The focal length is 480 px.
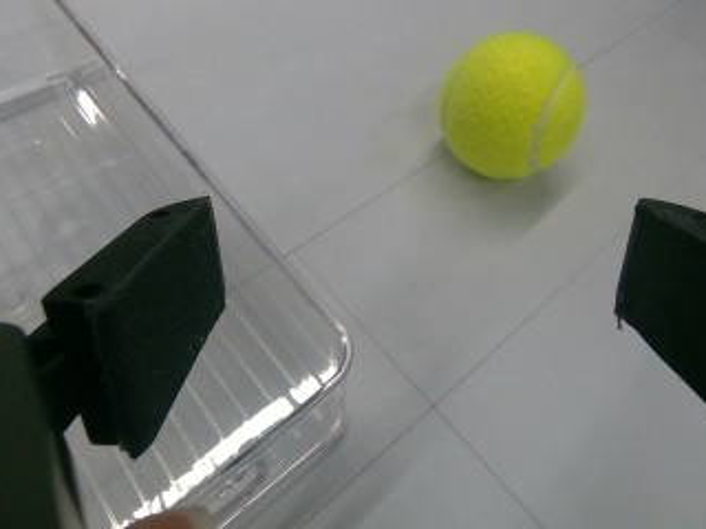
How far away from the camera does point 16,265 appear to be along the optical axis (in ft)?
0.71

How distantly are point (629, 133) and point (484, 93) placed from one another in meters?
0.12

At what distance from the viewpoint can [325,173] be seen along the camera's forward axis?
0.795 feet

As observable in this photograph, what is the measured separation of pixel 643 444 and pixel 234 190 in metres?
0.21

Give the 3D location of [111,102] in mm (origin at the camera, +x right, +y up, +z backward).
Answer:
(-130, 88, -269)

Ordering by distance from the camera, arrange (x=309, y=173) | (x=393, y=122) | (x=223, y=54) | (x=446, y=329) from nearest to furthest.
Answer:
(x=446, y=329), (x=309, y=173), (x=393, y=122), (x=223, y=54)

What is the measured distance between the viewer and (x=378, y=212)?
0.754ft

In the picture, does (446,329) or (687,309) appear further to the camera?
(446,329)

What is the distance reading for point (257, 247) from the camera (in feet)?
0.72

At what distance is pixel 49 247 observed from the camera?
22.2 centimetres

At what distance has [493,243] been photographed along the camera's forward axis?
0.22 meters

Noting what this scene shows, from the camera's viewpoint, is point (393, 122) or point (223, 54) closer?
point (393, 122)

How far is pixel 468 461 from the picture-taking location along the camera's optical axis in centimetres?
17.2

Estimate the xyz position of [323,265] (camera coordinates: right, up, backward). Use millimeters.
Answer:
(-13, 0, -214)

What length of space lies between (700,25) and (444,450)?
0.35 m

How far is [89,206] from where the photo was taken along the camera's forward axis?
234 millimetres

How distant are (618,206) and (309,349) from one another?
0.17 metres

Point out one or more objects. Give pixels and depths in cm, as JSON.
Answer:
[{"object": "ball", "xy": [515, 102], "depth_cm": 19.4}]
